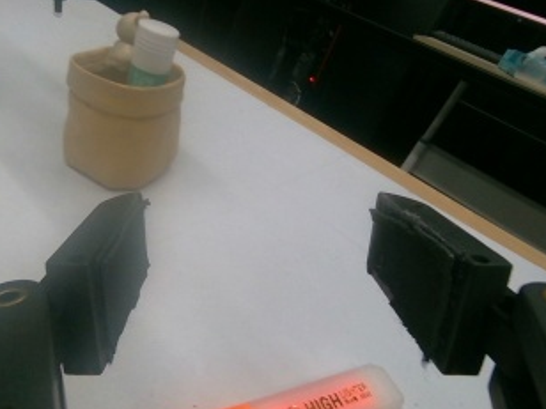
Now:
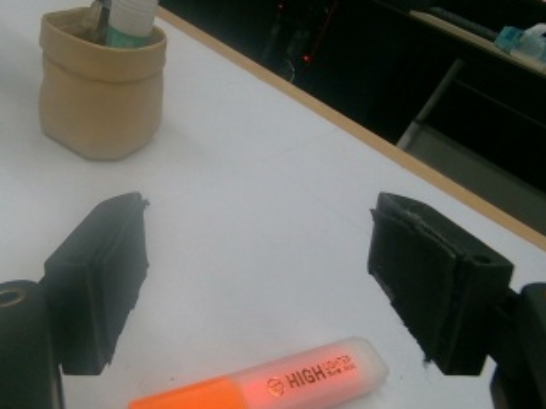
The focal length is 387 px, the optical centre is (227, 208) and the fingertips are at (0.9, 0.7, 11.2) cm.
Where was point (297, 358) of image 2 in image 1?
[314, 386]
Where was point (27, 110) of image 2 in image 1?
[51, 143]
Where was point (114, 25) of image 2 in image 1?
[136, 64]
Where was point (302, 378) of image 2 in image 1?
[320, 406]
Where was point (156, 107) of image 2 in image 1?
[173, 140]
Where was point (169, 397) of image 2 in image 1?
out of view
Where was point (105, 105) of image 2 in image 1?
[126, 139]
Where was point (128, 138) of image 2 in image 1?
[146, 169]
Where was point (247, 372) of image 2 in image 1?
[267, 400]
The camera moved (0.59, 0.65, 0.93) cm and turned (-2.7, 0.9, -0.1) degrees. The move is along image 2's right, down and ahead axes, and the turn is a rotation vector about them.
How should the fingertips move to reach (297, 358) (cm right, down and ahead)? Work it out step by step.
In image 1: (314, 386)
Lens distortion: small, but the point shifts too little to triangulate reliably
Estimated depth ≈ 17.1 cm
Right of the camera = (x − centre x) × depth ÷ focal length = (297 − 227) × 17.1 ÷ 387 = 3.1 cm
Down from the camera = (y − centre y) × depth ÷ focal length = (358 − 208) × 17.1 ÷ 387 = 6.6 cm
From the fingertips = (right, down, depth) − fingertips = (3.1, 6.6, 17.1) − (0.9, 0.7, 11.2) = (2.2, 5.9, 5.9) cm
Between the fingers? no
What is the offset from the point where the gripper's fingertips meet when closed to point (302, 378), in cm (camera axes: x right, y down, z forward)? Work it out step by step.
In image 1: (320, 406)
Lens distortion: small
With the camera's turn undone = (320, 406) rotated by (2.7, -0.9, 0.1) degrees = (311, 383)
Shift in x = 311 − 302 = 9 px, too small to triangulate
Estimated depth ≈ 16.2 cm
Right of the camera = (x − centre x) × depth ÷ focal length = (302 − 227) × 16.2 ÷ 387 = 3.1 cm
Down from the camera = (y − centre y) × depth ÷ focal length = (378 − 208) × 16.2 ÷ 387 = 7.1 cm
From the fingertips = (right, down, depth) − fingertips = (3.1, 7.1, 16.2) − (0.9, 0.7, 11.2) = (2.2, 6.4, 5.0) cm
Between the fingers? no
